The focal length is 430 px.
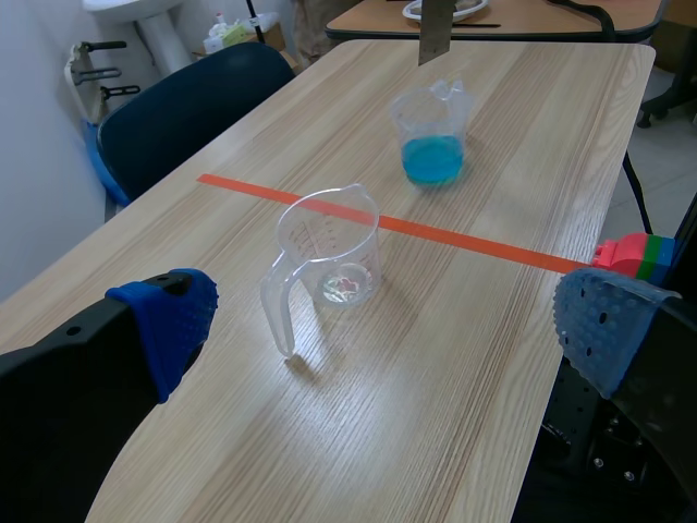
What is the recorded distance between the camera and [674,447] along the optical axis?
0.08 meters

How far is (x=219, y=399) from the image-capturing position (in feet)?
1.22

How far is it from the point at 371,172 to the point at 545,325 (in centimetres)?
30.5

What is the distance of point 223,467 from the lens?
0.33 meters

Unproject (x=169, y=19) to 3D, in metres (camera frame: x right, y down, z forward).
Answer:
(-0.988, -1.362, 2.294)

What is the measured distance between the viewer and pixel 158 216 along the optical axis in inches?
23.28

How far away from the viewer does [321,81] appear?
0.81 metres

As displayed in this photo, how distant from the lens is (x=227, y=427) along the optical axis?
0.35 meters

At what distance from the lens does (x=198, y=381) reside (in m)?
0.39

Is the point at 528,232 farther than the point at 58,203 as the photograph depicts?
No

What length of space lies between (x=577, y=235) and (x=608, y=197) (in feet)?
0.24

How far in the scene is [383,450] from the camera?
0.32m

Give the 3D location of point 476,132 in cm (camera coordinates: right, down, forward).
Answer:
(17.3, -19.1, 59.2)

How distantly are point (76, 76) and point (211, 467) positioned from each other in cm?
224.9

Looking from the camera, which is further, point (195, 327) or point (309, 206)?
point (309, 206)

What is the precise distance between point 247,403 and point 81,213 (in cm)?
159.3

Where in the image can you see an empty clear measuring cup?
(328, 248)

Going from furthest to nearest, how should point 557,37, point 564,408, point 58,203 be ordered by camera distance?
1. point 58,203
2. point 557,37
3. point 564,408
